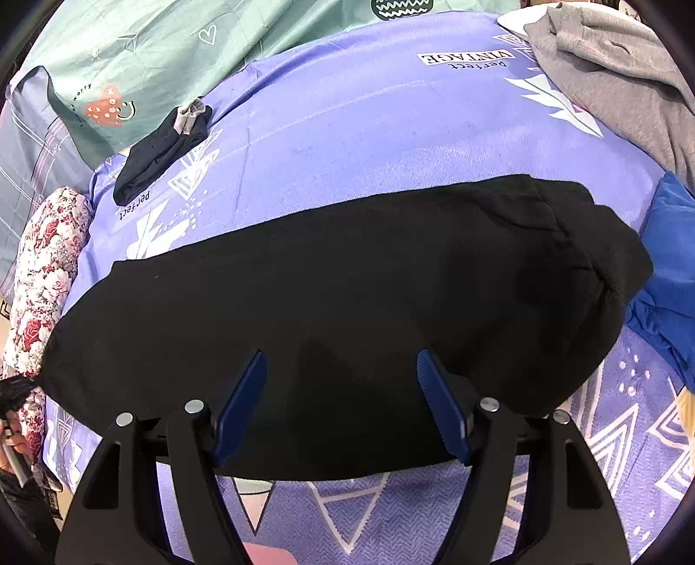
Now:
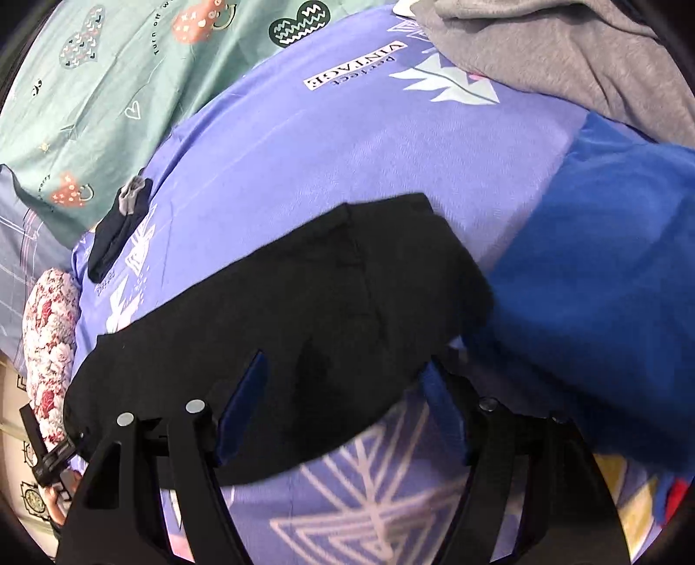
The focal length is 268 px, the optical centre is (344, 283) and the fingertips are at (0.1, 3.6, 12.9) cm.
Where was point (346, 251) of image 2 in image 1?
[535, 224]
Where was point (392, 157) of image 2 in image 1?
[537, 152]
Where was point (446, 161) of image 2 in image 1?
[576, 170]
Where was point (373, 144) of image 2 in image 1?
[517, 135]
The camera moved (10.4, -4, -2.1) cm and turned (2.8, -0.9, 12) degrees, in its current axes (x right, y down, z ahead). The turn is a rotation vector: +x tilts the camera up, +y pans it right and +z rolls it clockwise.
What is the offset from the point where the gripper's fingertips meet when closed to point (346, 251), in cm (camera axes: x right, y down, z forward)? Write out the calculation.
Same point in image 1: (535, 224)
Lens distortion: too large to triangulate
Depth by eye ≈ 15.4 cm
Right of the camera = (x - centre x) * depth / focal length = (346 - 344) * 15.4 / 268 = 0.1 cm
Down from the camera = (y - centre y) * depth / focal length = (251 - 283) * 15.4 / 268 = -1.8 cm
From the fingertips = (right, down, depth) - fingertips = (0.1, -1.8, 15.4) - (0.1, 3.6, 12.9) = (0.0, -5.4, 2.5) cm
Between the fingers? no
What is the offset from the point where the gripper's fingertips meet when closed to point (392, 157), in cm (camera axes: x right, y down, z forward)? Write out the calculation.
Same point in image 1: (537, 152)
Lens distortion: too large to triangulate
Depth by eye ≈ 19.4 cm
Right of the camera ≈ 3.9 cm
Down from the camera ≈ -10.0 cm
From the fingertips = (right, down, depth) - fingertips = (3.9, -10.0, 19.4) - (0.1, 3.6, 12.9) = (3.8, -13.6, 6.5) cm
Between the fingers? no
